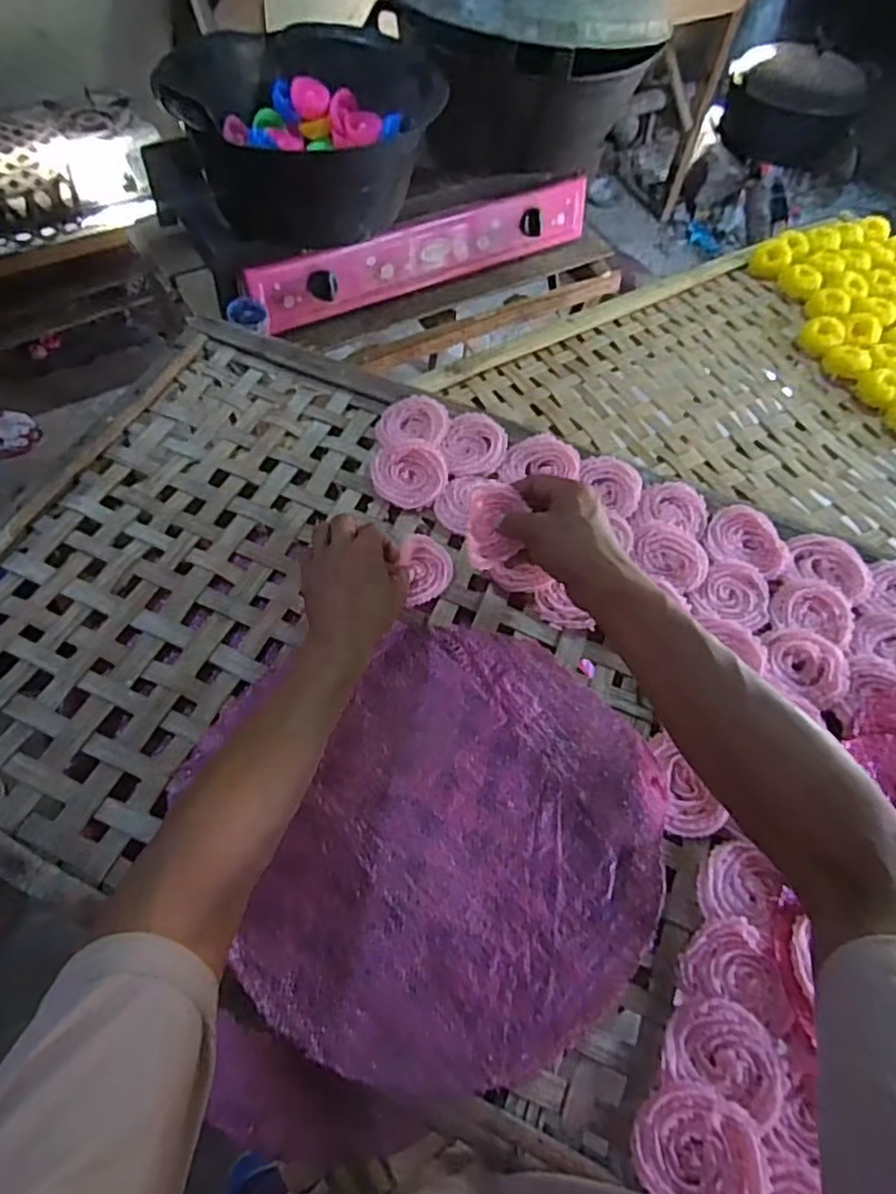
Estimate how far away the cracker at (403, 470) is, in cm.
65.6
